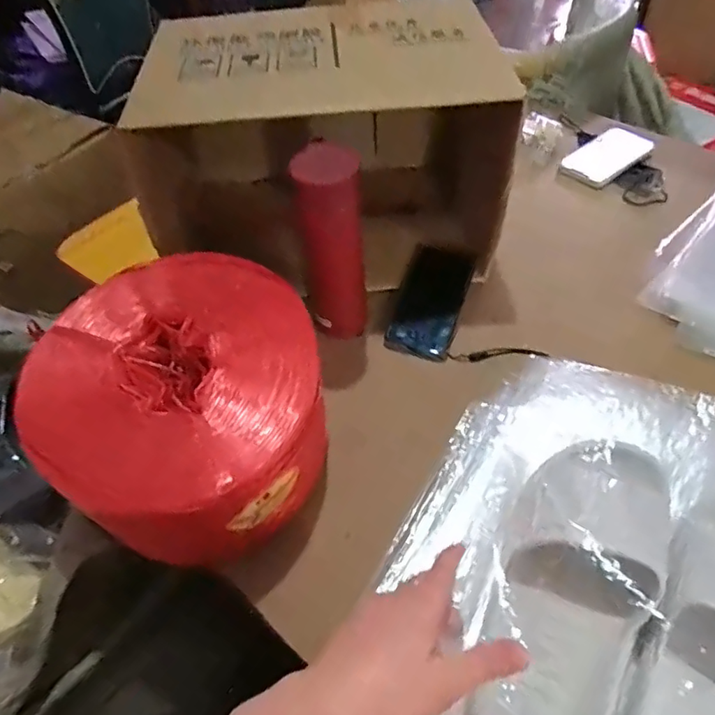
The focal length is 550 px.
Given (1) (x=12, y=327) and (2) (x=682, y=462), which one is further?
(1) (x=12, y=327)

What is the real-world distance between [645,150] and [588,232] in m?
0.227

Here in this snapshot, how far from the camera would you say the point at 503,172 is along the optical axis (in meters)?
0.617

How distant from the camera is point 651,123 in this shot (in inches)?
55.29

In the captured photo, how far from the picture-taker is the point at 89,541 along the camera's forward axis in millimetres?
521

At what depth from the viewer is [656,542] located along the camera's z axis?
412mm

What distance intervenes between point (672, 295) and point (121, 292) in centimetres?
62.8

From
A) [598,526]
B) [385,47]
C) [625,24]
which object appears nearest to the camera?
[598,526]

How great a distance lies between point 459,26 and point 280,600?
664 mm

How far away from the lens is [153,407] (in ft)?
1.557

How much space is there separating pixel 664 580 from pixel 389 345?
36.0 cm

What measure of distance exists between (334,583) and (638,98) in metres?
1.427

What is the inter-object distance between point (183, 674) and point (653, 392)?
0.565 metres

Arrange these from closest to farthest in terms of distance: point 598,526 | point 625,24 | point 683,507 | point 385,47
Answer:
point 598,526 < point 683,507 < point 385,47 < point 625,24

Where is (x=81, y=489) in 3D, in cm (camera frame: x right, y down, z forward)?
(-23.2, 11.1, 46.6)

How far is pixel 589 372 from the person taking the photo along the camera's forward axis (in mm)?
576

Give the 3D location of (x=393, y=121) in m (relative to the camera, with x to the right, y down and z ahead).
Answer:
(0.056, -0.367, 0.862)

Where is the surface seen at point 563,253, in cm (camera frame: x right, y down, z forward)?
(29.3, -14.8, 78.8)

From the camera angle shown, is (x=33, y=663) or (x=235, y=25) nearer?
(x=33, y=663)

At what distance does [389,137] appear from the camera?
2.873ft

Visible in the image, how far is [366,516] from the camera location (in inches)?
21.03

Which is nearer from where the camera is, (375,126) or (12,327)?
(12,327)

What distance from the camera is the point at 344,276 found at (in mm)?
624
